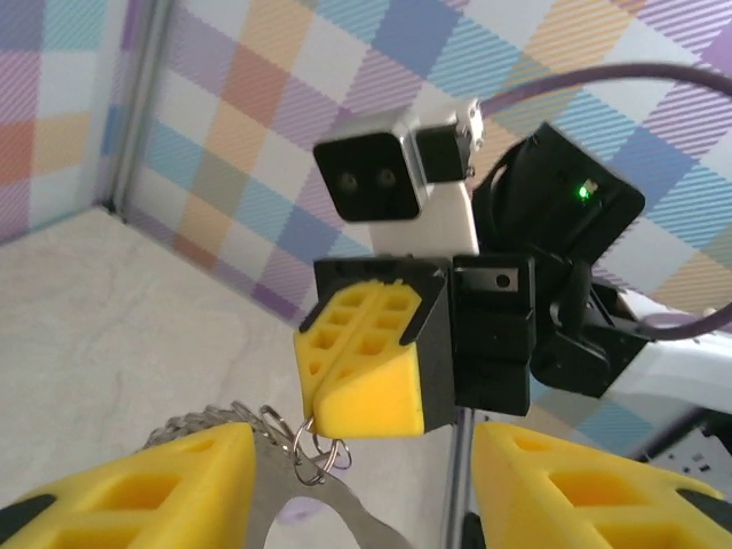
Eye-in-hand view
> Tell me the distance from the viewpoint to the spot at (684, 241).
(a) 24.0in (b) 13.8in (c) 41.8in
(a)
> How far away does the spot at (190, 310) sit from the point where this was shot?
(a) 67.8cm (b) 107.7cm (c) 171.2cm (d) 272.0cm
(a)
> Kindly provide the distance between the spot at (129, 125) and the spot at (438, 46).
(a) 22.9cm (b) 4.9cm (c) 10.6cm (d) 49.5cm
(d)
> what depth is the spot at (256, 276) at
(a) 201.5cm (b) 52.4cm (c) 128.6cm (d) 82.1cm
(d)
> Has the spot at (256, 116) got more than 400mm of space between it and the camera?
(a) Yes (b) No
(a)
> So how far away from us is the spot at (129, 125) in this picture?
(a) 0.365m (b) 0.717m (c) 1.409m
(b)
